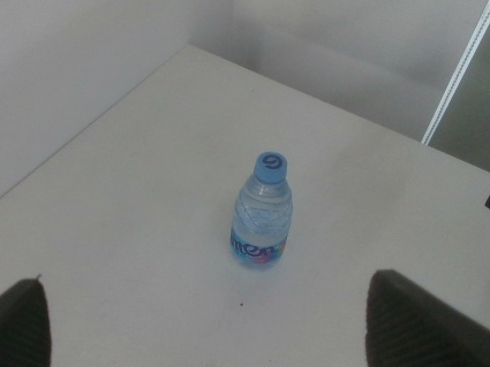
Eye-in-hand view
<question>how much further forward from the gripper tips to the bottle
I need it in centimeters.</question>
<answer>38.9cm</answer>
<question>With respect to the gripper, is the bottle located on the left or on the right?</question>
<answer>right</answer>
